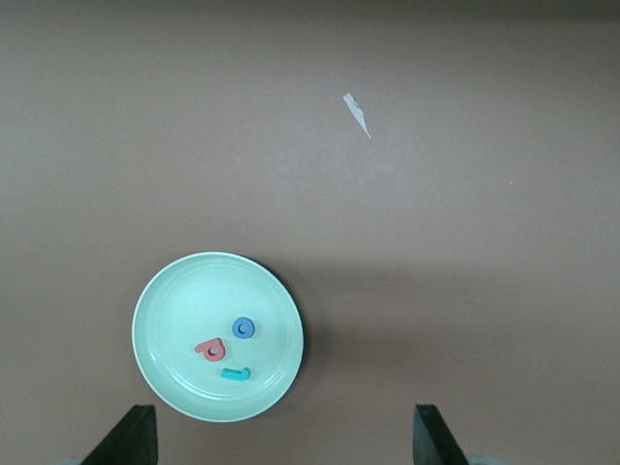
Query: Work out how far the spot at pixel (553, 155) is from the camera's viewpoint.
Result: The depth at the spot at pixel (553, 155) is 18.4 inches.
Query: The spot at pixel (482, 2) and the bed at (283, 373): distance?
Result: I can't tell, because I don't see any bed.
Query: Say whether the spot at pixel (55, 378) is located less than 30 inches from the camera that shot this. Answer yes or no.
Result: Yes
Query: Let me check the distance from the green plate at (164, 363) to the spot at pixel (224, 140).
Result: A straight line from the green plate at (164, 363) to the spot at pixel (224, 140) would be 10.7 inches long.
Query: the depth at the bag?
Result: I can't see the bag here.
